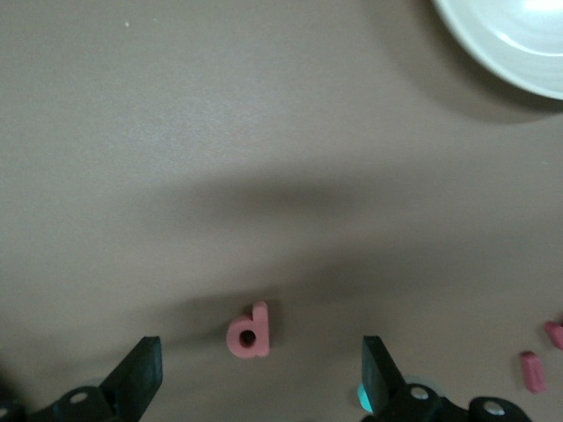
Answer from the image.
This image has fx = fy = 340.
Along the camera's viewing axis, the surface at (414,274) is 21.4 centimetres out.
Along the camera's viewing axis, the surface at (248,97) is 18.9 centimetres out.
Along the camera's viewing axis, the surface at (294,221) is 20.2 centimetres out.
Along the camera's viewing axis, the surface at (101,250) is 19.5 centimetres out.
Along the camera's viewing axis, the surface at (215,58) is 18.4 centimetres out.
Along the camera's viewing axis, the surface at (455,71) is 19.6 centimetres out.
